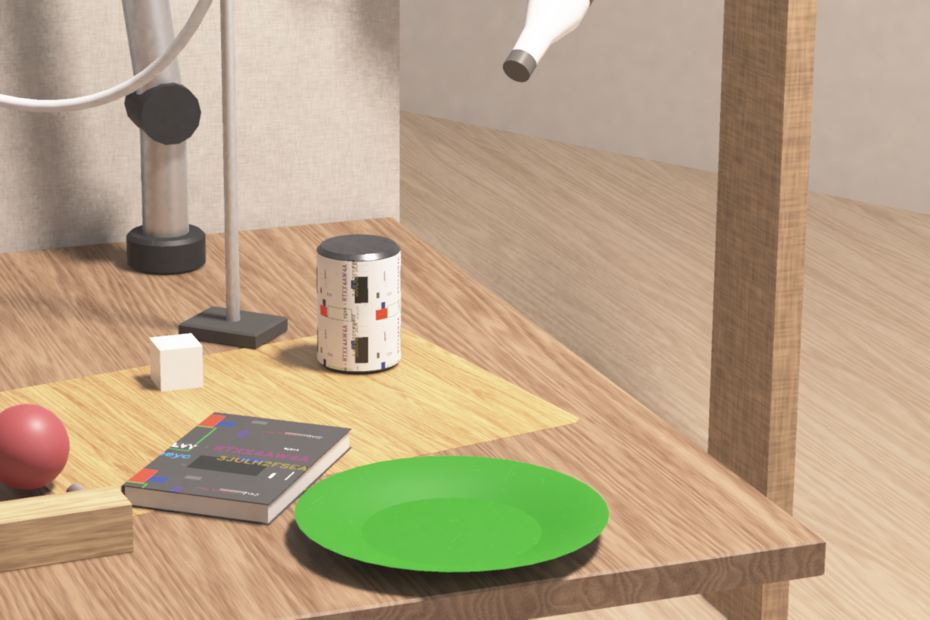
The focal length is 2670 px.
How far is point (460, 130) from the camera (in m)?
6.68
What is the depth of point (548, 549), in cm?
194.4
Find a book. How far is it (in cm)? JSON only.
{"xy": [237, 468], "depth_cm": 207.9}
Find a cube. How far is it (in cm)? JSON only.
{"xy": [176, 362], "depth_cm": 230.1}
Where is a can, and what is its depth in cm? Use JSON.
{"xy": [358, 304], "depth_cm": 232.7}
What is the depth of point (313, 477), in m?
2.10
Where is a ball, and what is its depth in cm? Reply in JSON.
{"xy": [31, 446], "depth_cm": 204.2}
